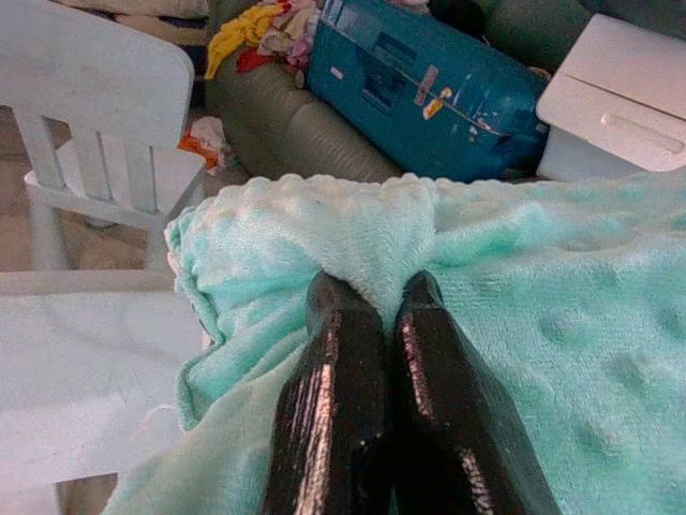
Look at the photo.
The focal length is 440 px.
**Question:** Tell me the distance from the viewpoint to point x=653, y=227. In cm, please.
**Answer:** Maybe 13.9 cm.

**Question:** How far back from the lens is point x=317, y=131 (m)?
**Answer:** 1.084 m from the camera.

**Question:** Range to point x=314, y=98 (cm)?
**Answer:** It's 114.3 cm away.

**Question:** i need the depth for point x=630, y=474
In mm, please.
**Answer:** It's 86 mm away.

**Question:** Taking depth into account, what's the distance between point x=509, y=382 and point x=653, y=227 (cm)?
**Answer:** 8.6 cm or so.

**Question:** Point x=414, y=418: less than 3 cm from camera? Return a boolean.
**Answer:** False

